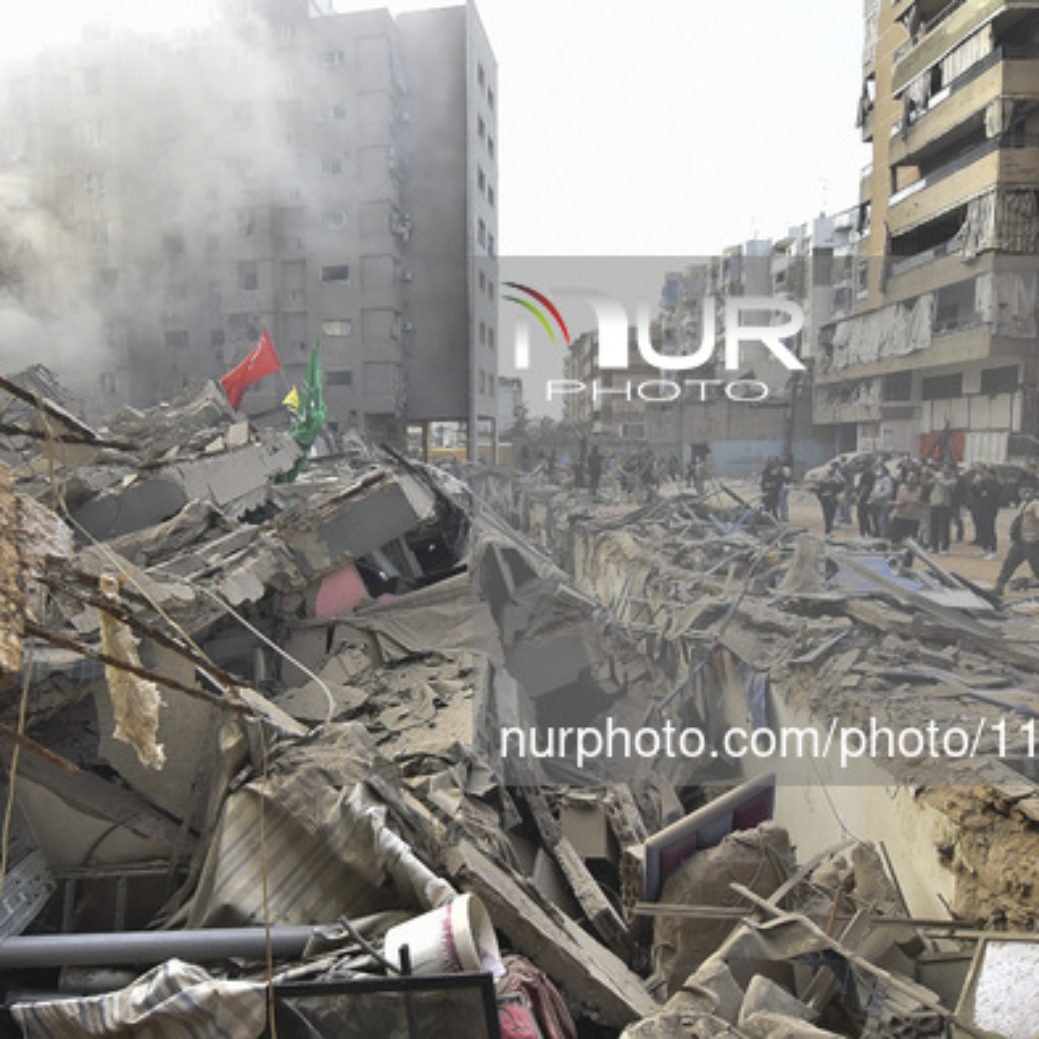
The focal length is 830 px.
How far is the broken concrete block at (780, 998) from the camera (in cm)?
352.7
